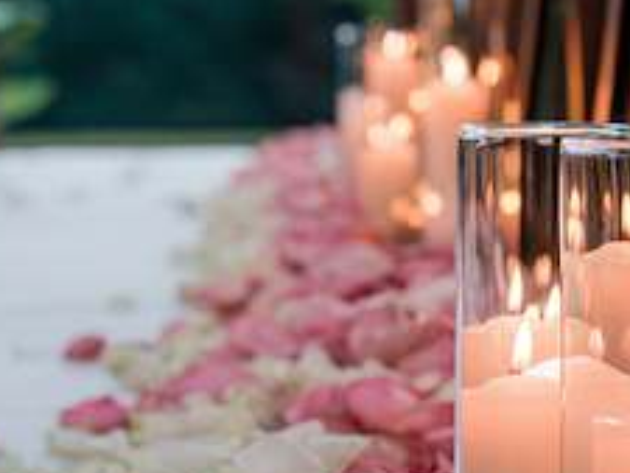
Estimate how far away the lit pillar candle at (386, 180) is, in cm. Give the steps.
Opposite edges: (392, 115), (386, 232)
Physical size ≈ 12.5 cm
Apparent size = √((392 - 386)² + (232 - 115)²) = 117 px
Focal length ≈ 3820 px
Distance = focal length × physical size / apparent size = 3820 × 12.5 / 117 = 408.1 cm
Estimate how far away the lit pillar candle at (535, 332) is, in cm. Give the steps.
Opposite edges: (458, 386), (594, 329)
Physical size ≈ 7.5 cm
Apparent size = √((594 - 458)² + (386 - 329)²) = 147 px
Distance = focal length × physical size / apparent size = 3820 × 7.5 / 147 = 194.9 cm
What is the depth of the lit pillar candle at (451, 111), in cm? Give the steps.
Opposite edges: (483, 68), (432, 209)
Physical size ≈ 15.0 cm
Apparent size = √((483 - 432)² + (209 - 68)²) = 150 px
Distance = focal length × physical size / apparent size = 3820 × 15.0 / 150 = 382.0 cm
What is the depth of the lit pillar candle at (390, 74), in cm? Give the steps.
Opposite edges: (393, 28), (393, 109)
Physical size ≈ 9.1 cm
Apparent size = 109 - 28 = 81 px
Distance = focal length × physical size / apparent size = 3820 × 9.1 / 81 = 429.2 cm
